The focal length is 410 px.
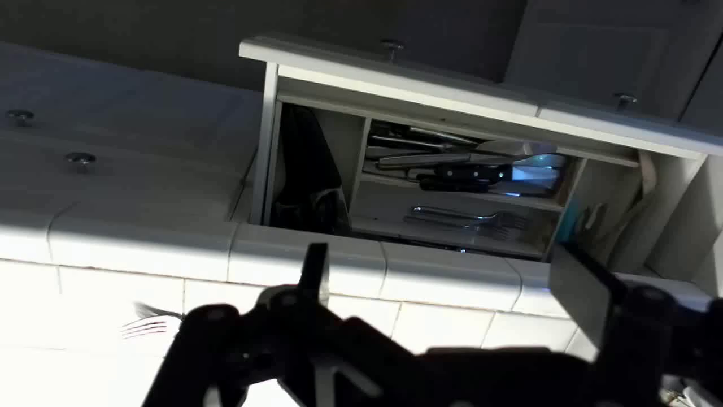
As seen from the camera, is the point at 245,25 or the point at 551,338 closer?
the point at 551,338

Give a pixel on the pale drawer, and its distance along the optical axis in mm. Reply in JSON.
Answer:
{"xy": [395, 85], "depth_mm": 439}

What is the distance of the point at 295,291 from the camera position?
0.12 m

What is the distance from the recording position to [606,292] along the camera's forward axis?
126mm

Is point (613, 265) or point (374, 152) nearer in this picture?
point (374, 152)

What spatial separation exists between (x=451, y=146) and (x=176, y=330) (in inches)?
14.86

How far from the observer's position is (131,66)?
112.6cm

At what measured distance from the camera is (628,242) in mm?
599

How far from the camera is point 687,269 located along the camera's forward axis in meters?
0.53

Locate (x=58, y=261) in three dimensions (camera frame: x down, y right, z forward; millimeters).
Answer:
(51, -283, 384)

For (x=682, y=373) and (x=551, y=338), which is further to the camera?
(x=551, y=338)

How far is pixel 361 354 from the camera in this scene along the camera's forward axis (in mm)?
87

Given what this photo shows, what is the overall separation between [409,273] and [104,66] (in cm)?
100.5

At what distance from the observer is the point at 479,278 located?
45.1cm

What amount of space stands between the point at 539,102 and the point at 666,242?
30.3cm

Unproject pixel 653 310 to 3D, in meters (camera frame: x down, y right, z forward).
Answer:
(0.028, 0.076, 0.109)

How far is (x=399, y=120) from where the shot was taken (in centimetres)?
50.4

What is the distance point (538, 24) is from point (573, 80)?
0.23m
